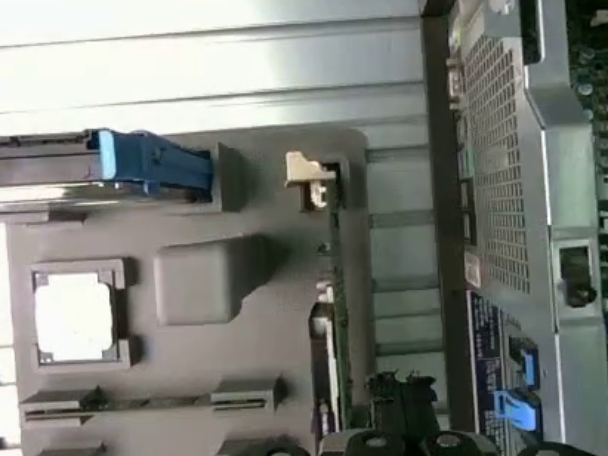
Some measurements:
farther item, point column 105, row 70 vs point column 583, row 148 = point column 105, row 70
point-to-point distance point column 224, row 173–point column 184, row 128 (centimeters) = 6.0
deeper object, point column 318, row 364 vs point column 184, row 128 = point column 184, row 128
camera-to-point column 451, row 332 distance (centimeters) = 33.8
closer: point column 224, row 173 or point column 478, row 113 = point column 478, row 113
